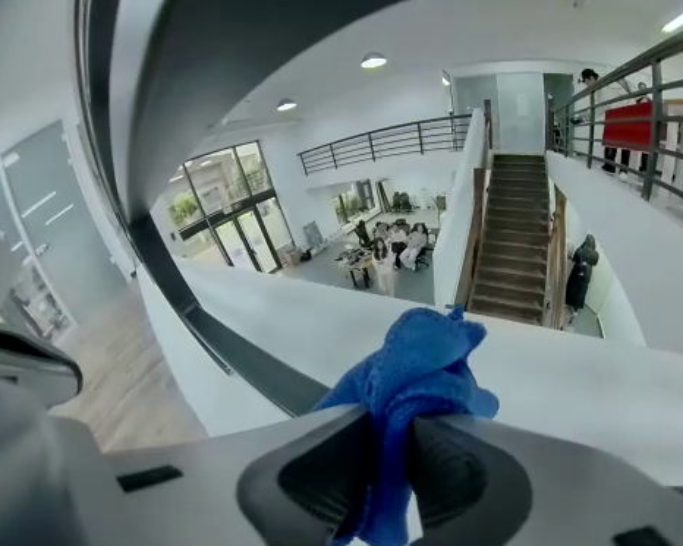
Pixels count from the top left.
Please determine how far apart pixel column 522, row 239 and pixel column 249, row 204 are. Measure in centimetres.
Approx. 762.8 centimetres
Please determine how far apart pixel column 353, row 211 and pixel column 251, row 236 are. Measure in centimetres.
Approx. 548.9 centimetres
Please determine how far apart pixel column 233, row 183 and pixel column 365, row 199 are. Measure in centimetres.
Approx. 686.5 centimetres
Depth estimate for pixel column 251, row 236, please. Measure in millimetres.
Approx. 7428 millimetres
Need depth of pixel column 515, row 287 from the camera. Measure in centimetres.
Approx. 290.0 centimetres
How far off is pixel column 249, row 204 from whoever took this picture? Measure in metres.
Approx. 7.233 metres
